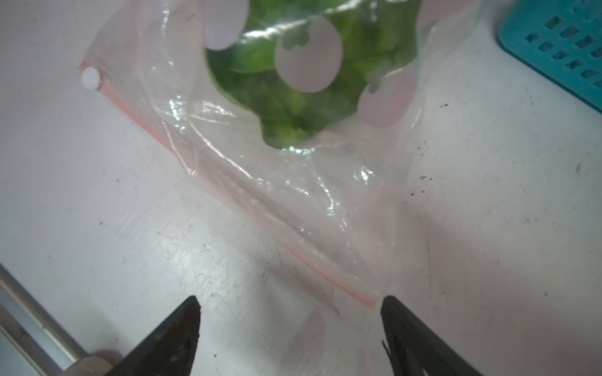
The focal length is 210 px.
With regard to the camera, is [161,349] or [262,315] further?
[262,315]

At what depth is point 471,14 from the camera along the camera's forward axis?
0.568ft

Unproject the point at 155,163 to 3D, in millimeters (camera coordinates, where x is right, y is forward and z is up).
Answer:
(-97, 151, 16)

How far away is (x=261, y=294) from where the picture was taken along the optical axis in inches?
5.45

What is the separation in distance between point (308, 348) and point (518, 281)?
0.15m

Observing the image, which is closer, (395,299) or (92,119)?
(395,299)

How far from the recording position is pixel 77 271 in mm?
139

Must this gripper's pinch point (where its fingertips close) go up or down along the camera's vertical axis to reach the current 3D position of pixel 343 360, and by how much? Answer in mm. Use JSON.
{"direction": "down", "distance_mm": 51}

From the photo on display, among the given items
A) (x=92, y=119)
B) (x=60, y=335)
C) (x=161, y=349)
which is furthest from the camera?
(x=92, y=119)

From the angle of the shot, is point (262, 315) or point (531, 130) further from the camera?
point (531, 130)

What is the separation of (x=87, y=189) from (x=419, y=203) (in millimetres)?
234

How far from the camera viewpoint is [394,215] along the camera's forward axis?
5.78 inches

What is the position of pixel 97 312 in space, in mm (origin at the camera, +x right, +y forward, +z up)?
(-125, 136, -76)

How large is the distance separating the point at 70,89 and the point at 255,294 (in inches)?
7.83

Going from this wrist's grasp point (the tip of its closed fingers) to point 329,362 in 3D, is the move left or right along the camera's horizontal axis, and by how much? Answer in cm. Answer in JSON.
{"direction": "right", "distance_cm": 2.4}

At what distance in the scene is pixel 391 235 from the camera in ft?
0.47

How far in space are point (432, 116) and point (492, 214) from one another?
3.03 inches

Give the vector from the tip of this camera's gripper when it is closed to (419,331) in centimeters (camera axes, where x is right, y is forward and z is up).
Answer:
(4.4, -2.2, 0.4)

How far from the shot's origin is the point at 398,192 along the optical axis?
149mm

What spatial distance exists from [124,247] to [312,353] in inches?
5.53

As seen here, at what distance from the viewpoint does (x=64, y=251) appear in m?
0.14

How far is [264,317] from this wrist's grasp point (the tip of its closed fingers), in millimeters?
53

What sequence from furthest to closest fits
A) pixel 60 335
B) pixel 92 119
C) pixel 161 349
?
1. pixel 92 119
2. pixel 60 335
3. pixel 161 349

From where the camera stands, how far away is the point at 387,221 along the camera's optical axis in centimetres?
14.6

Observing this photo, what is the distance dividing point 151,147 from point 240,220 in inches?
3.25

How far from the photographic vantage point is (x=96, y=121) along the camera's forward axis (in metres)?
0.16

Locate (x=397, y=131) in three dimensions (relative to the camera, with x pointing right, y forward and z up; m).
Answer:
(0.079, 0.156, 0.039)
